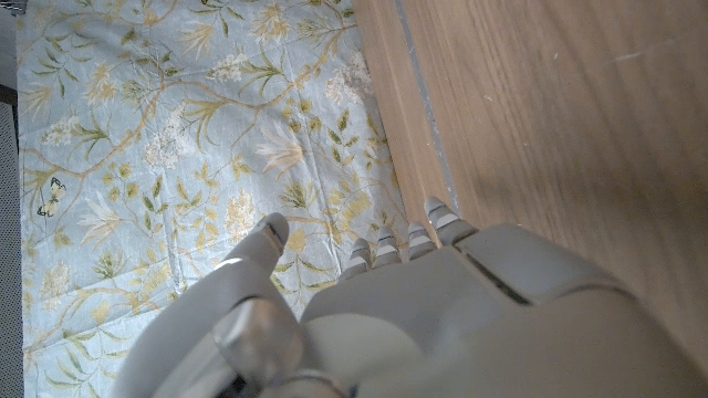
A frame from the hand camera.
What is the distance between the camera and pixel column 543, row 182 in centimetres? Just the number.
14.2
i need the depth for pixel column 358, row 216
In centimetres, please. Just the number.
50.2
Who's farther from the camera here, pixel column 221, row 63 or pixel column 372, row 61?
pixel column 221, row 63
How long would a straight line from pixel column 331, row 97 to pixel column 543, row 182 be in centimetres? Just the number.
49.2
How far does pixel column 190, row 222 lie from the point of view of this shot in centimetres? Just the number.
53.0
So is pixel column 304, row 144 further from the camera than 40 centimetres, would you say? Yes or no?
Yes
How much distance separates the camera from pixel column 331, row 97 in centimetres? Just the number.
55.9
